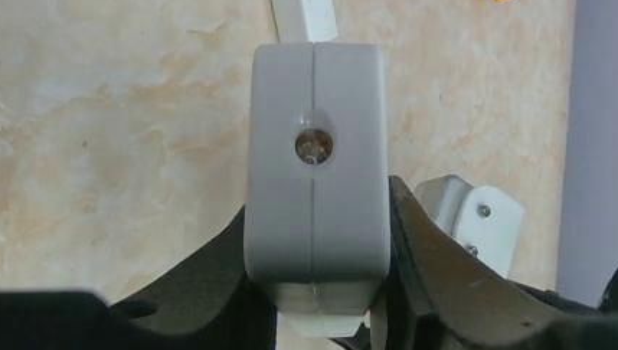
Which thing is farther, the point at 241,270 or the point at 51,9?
the point at 51,9

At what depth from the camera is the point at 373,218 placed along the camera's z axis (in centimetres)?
9.2

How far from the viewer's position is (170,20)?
0.30 metres

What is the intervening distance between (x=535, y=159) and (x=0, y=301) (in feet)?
2.48

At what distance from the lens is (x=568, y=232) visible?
88.1cm

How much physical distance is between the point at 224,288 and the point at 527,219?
703mm

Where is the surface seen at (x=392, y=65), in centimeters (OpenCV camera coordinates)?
(6.4, -8.4, 46.7)

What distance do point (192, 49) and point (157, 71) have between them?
2.4 centimetres

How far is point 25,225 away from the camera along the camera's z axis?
263mm

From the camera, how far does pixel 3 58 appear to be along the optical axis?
0.25 metres

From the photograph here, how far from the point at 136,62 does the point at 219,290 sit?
23.1 cm

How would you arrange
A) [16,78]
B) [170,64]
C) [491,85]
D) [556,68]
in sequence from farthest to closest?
[556,68]
[491,85]
[170,64]
[16,78]

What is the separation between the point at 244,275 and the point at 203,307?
16mm

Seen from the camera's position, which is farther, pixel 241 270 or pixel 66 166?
pixel 66 166

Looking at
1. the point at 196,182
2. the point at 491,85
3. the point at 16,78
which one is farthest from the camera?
the point at 491,85

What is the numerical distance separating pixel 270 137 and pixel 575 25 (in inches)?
32.89

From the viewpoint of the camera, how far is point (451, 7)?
0.53 metres

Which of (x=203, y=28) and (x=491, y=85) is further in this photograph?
(x=491, y=85)

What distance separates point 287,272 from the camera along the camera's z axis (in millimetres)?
92

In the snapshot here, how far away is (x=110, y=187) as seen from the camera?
0.29 m

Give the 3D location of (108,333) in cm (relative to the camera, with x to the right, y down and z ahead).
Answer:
(-1.1, 0.9, 3.6)

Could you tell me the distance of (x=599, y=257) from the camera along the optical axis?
85.5 centimetres

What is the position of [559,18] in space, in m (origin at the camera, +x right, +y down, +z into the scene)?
(0.320, -0.200, 0.764)
